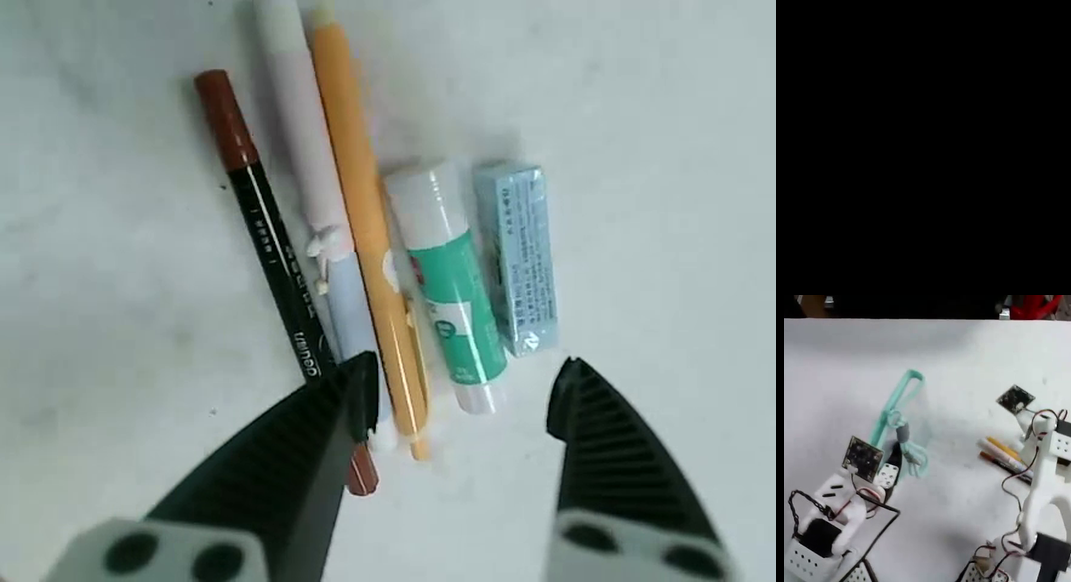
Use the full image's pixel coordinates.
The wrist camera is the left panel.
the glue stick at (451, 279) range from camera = 16.7cm
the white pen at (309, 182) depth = 15.9cm
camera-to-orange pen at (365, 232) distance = 16.4cm
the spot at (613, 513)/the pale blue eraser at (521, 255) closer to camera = the spot at (613, 513)
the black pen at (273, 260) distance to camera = 16.1cm
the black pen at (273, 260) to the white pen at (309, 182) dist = 2.5cm
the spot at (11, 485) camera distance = 17.8cm
